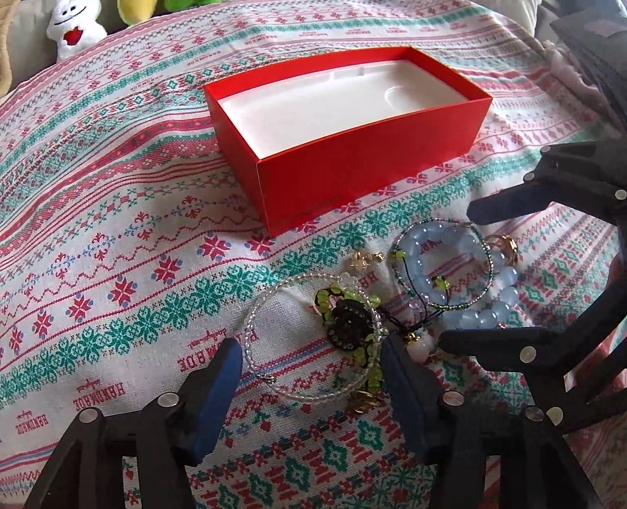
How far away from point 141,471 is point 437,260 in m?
0.167

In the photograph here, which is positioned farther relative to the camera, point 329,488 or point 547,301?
point 547,301

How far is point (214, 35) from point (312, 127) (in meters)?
0.272

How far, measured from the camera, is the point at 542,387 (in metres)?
0.075

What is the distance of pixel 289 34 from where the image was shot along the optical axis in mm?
280

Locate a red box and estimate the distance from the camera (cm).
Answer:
(352, 176), 15.5 cm

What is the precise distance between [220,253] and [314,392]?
8.3 centimetres

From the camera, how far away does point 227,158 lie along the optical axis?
179 millimetres

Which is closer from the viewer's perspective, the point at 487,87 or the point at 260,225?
the point at 260,225

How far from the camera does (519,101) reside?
10.38 inches

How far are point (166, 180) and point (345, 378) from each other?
0.165 meters

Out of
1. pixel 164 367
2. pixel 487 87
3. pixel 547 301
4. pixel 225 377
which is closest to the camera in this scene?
pixel 225 377

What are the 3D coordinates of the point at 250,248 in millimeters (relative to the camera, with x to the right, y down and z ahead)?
(-35, -8, 159)

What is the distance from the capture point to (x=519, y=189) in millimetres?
131

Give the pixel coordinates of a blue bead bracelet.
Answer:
(505,289)

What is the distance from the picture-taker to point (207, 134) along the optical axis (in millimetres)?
201

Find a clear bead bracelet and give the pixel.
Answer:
(270,289)

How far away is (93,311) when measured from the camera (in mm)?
120

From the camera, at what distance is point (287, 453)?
0.105 m

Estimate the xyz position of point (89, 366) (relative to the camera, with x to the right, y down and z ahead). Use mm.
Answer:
(-114, 53, 107)
